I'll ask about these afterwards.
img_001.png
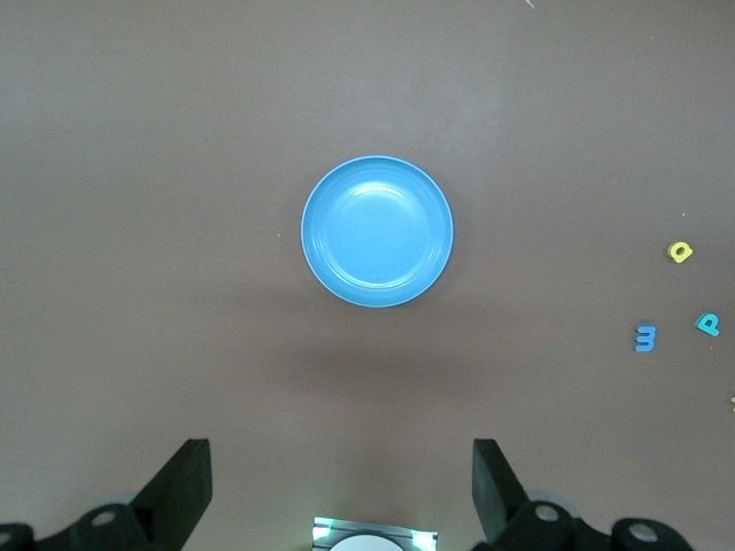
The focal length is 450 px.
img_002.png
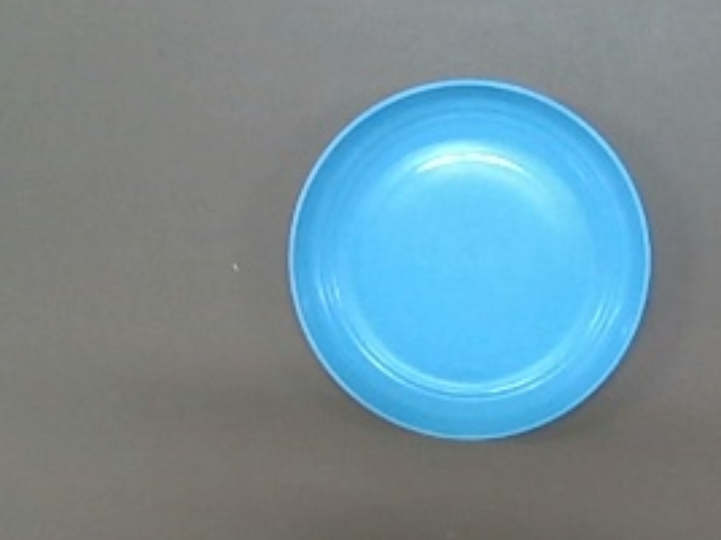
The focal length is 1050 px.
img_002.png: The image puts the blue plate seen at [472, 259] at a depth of 59 cm.
